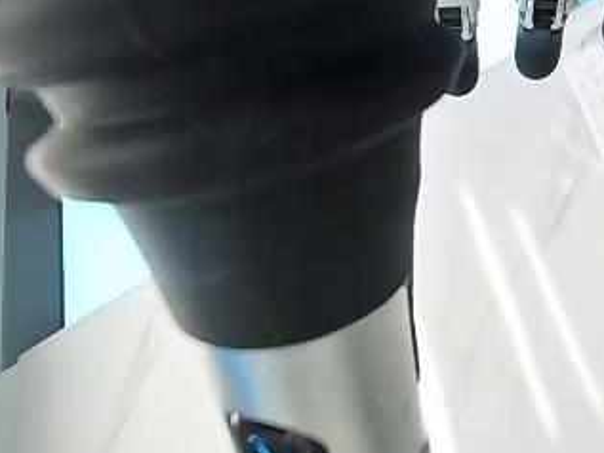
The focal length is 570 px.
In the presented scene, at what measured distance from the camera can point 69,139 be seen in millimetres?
60

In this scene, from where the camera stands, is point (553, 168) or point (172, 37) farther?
point (553, 168)

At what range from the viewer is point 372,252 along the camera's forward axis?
0.07m

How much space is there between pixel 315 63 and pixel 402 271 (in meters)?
0.03

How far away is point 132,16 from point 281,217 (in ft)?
0.08

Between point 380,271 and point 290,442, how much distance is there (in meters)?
0.02

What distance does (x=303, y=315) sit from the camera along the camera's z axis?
6.9cm

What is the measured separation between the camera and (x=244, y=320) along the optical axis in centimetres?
7.0

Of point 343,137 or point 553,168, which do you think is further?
point 553,168

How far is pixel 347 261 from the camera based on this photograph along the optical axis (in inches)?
2.63

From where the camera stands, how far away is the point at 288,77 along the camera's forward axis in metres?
0.05

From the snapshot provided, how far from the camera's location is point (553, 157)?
64.2 cm

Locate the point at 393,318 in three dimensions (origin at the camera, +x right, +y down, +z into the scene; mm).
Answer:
(12, 12, 75)

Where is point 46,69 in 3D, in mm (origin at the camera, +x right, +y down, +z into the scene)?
(-22, -14, 54)

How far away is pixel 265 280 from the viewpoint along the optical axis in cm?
6.6

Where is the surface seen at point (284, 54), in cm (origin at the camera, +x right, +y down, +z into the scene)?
(-0.2, -1.6, 5.3)

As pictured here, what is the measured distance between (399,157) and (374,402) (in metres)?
0.03

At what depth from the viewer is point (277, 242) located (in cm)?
6.3

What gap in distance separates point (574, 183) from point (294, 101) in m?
0.65
